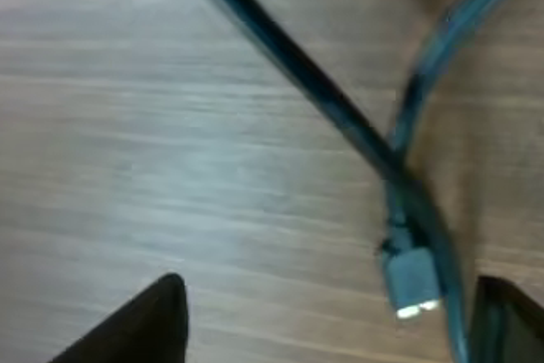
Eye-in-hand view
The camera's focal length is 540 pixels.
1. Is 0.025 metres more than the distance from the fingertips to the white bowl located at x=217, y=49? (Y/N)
The camera can't see the white bowl from here.
